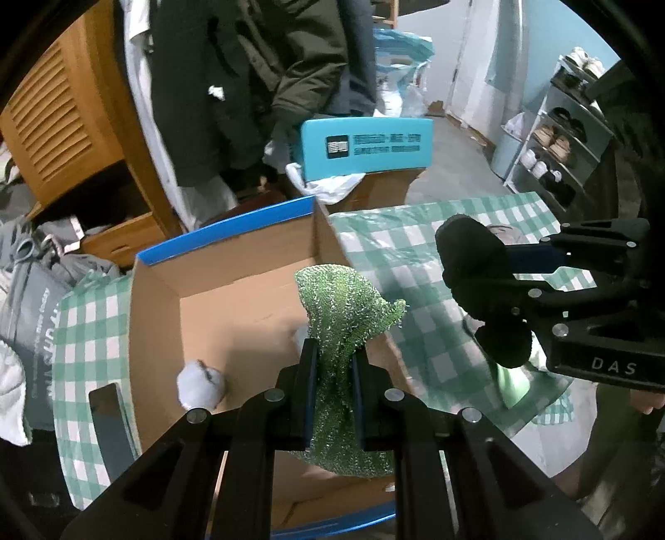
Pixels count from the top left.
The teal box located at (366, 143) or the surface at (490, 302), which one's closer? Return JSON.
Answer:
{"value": "surface at (490, 302)"}
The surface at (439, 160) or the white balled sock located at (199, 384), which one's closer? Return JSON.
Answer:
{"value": "white balled sock located at (199, 384)"}
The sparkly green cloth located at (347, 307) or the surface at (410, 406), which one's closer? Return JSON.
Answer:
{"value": "surface at (410, 406)"}
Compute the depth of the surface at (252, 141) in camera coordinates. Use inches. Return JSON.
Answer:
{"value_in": 19.0}
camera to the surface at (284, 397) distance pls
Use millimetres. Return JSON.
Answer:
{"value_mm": 76}
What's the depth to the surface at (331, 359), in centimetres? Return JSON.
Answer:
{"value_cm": 10.7}
